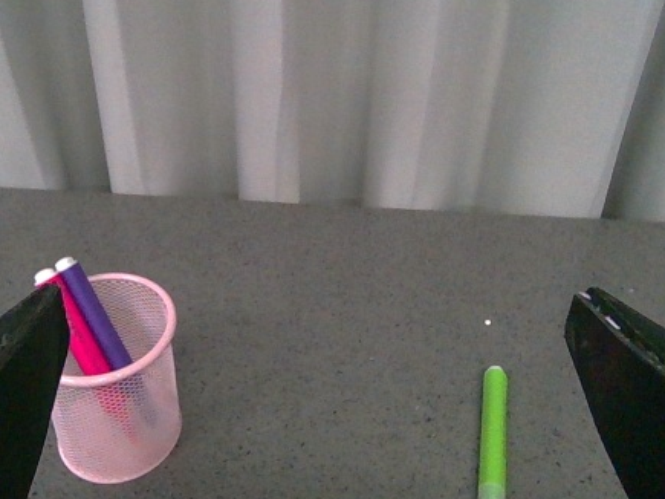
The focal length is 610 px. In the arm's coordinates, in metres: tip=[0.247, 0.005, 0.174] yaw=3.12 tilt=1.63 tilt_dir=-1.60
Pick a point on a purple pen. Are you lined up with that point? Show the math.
Purple pen: at (68, 268)
Where the gripper would land if lowered vertically: below the picture
Error right in the picture ≈ -0.128 m
Error up in the picture ≈ 0.222 m
Picture right, in the arm's axes = (cos(yaw), sin(yaw)) = (cos(3.12), sin(3.12)) = (-1.000, 0.022)
Picture up, in the arm's axes = (-sin(yaw), cos(yaw)) = (-0.022, -1.000)
Move = error right × picture right + error up × picture up = -0.128 × (-1.000, 0.022) + 0.222 × (-0.022, -1.000) = (0.123, -0.225) m
Target = tip + move = (0.247, 0.005) + (0.123, -0.225) = (0.370, -0.220) m
Distance to move = √(0.123² + (-0.225)²) = 0.256 m
Lined up (within 0.02 m)? 0.256 ≥ 0.02, so no
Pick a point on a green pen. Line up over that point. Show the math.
Green pen: at (496, 381)
Where the gripper would land if lowered vertically: below the picture
Error right in the picture ≈ 0.150 m
Error up in the picture ≈ 0.229 m
Picture right, in the arm's axes = (cos(yaw), sin(yaw)) = (cos(3.12), sin(3.12)) = (-1.000, 0.022)
Picture up, in the arm's axes = (-sin(yaw), cos(yaw)) = (-0.022, -1.000)
Move = error right × picture right + error up × picture up = 0.150 × (-1.000, 0.022) + 0.229 × (-0.022, -1.000) = (-0.155, -0.226) m
Target = tip + move = (0.247, 0.005) + (-0.155, -0.226) = (0.092, -0.221) m
Distance to move = √((-0.155)² + (-0.226)²) = 0.274 m
Lined up already (within 0.02 m)? 0.274 ≥ 0.02, so no
